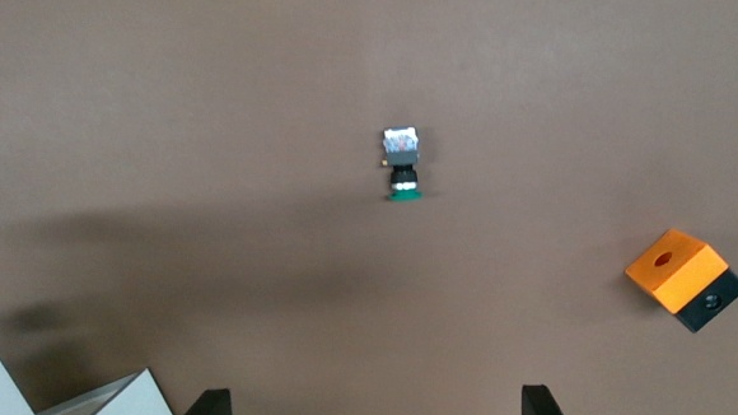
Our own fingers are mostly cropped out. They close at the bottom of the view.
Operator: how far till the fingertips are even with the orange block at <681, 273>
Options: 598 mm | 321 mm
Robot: 321 mm
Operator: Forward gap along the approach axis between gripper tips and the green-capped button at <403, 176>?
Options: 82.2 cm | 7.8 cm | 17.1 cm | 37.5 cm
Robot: 37.5 cm
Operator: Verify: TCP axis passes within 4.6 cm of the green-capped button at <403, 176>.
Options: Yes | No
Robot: No
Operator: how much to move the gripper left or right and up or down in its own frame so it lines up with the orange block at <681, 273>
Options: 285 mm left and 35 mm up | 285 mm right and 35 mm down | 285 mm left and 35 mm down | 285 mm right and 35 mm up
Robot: 285 mm right and 35 mm down
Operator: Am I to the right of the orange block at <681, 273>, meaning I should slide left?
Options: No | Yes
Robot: No
